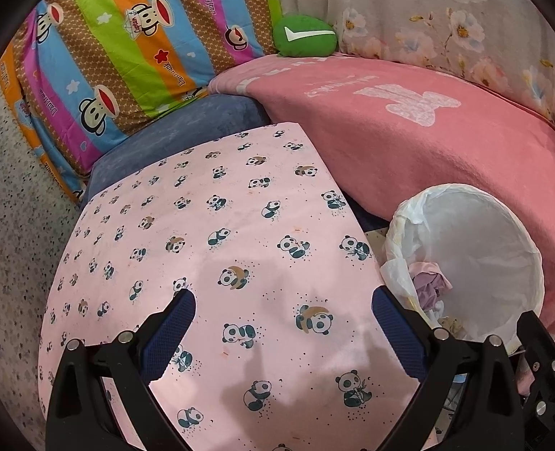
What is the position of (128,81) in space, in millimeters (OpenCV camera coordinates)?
(-633, -603, 625)

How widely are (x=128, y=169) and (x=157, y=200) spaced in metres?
0.33

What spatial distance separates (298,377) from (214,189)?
30.2cm

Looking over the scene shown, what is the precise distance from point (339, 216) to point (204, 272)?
17.9 cm

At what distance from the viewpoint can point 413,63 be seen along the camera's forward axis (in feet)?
2.11

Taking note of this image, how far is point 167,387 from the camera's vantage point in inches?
6.55

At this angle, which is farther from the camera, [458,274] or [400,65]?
[400,65]

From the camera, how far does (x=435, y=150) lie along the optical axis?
283 mm

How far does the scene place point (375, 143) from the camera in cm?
38.3

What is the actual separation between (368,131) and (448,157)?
0.17m

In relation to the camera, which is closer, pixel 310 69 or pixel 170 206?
pixel 170 206

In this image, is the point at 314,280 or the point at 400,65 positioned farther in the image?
the point at 400,65

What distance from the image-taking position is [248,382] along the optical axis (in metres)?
0.17

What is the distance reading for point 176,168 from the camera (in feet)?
1.45

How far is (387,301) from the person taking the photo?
9.1 centimetres

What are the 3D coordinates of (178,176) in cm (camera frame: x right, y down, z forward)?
(-20.1, -9.9, 41.2)

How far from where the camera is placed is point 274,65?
812 millimetres

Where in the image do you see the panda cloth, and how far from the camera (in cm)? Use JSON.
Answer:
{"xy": [214, 220], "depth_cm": 30.9}
